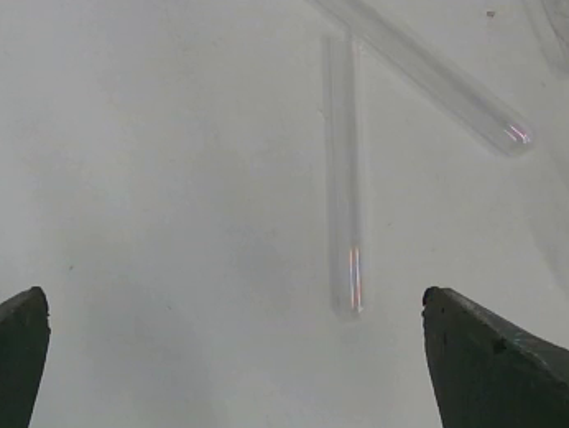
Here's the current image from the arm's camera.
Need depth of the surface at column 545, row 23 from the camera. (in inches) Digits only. 13.6
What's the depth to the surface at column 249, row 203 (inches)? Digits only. 13.0
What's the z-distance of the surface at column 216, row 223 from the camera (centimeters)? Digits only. 32.9
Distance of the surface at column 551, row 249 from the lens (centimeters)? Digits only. 32.4
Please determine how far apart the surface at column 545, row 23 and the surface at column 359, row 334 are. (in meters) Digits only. 0.189
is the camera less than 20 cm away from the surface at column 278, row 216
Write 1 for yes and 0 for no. 0
